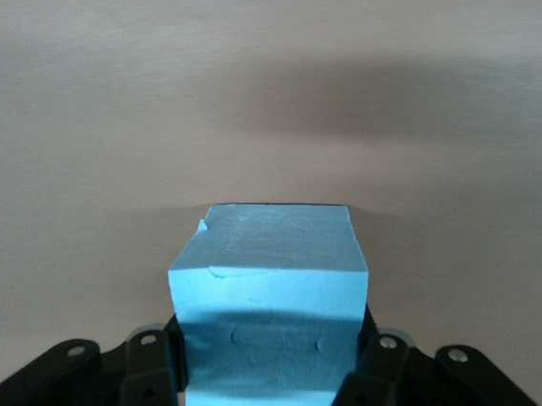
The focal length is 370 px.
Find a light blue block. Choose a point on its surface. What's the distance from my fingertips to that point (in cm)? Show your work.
Where the fingertips would meet: pixel (277, 321), depth: about 16.4 cm
Light blue block: pixel (269, 277), depth: about 11.5 cm
Forward = object depth - fingertip depth = 11.5 - 16.4 = -4.9 cm
Right of the fingertips: about 0.1 cm
Down from the fingertips: about -3.2 cm
Total distance = sqrt(forward^2 + right^2 + down^2) = sqrt((-4.9)^2 + 0.1^2 + (-3.2)^2) = 5.9 cm
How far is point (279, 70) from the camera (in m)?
0.150
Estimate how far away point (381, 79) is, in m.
0.151
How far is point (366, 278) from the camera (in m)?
0.116
